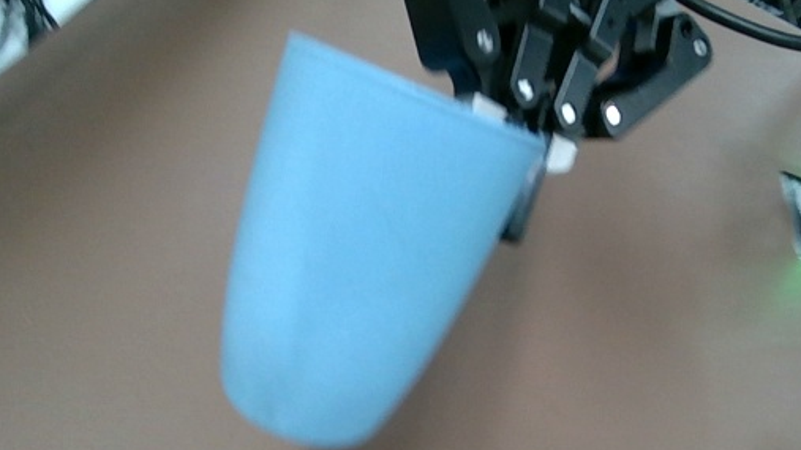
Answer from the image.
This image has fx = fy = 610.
How wide should I open the fingers to get around the light-blue cup near (x=384, y=187) in cm? Round it. Number only. -> 8
